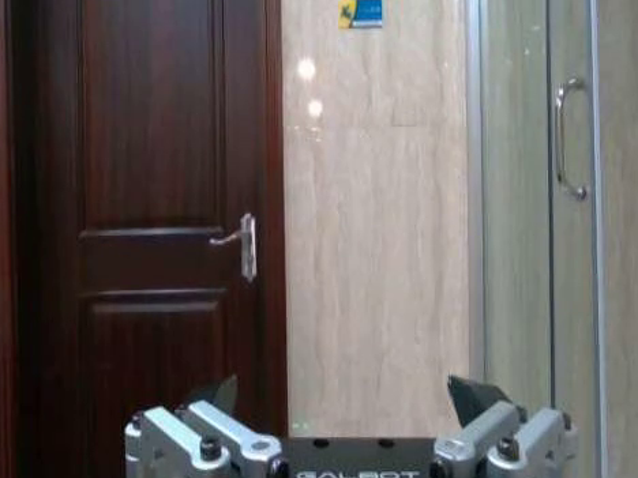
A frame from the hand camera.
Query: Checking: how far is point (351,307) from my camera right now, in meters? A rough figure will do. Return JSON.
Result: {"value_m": 1.23}
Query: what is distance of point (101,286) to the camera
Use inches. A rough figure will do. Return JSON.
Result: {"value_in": 53}
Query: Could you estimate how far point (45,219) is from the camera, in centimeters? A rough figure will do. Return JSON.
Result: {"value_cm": 133}
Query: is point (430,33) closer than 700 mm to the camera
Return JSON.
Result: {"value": false}
